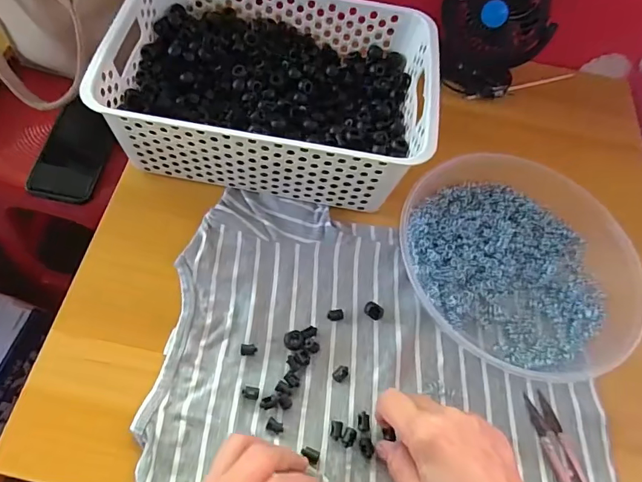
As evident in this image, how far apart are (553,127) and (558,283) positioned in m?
0.320

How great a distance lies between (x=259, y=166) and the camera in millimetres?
405

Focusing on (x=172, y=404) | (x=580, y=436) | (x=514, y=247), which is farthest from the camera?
(x=514, y=247)

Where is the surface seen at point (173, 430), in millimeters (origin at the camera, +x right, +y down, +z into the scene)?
(-120, 153, 357)

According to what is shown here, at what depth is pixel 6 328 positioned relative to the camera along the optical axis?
702 millimetres

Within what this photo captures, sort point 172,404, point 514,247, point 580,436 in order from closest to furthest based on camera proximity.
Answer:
1. point 172,404
2. point 580,436
3. point 514,247

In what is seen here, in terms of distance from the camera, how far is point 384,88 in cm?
48.3

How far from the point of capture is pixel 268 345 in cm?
40.1

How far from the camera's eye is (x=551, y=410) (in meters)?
0.416

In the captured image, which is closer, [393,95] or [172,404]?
[172,404]

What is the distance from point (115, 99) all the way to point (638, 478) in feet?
2.064

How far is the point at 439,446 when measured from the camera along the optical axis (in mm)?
305

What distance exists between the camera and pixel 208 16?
458 mm

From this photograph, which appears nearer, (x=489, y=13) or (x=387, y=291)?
(x=387, y=291)

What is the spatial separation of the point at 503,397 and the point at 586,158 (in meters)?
0.404

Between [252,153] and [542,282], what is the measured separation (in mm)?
309

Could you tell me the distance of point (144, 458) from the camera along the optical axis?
1.120 ft

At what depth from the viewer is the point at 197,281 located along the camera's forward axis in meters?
0.413

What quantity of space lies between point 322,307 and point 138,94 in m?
0.276

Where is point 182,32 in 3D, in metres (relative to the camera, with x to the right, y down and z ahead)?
(-0.149, -0.222, 0.450)

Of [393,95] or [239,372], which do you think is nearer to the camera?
[239,372]

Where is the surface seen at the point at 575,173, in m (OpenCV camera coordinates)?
(0.363, -0.099, 0.668)

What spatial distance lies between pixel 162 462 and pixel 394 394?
0.188 m
